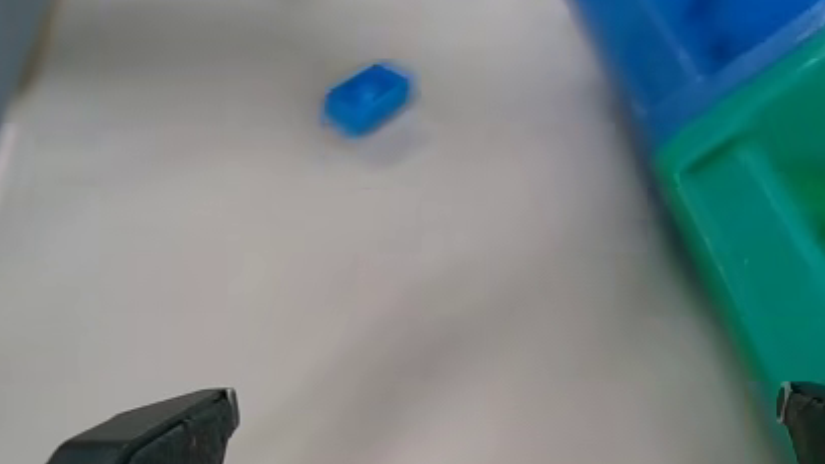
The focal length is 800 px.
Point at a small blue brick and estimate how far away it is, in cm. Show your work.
Position in the image: (368, 97)
Edge pixels: (353, 77), (383, 122)
Size in the image = sqrt((383 - 353)^2 + (122 - 77)^2) = 54 px
Real size: about 1.8 cm
Depth = focal length * real size / size in the image = 800 * 1.8 / 54 = 26.7 cm
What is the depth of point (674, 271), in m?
0.251
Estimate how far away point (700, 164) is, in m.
0.230
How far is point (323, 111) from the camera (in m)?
0.276
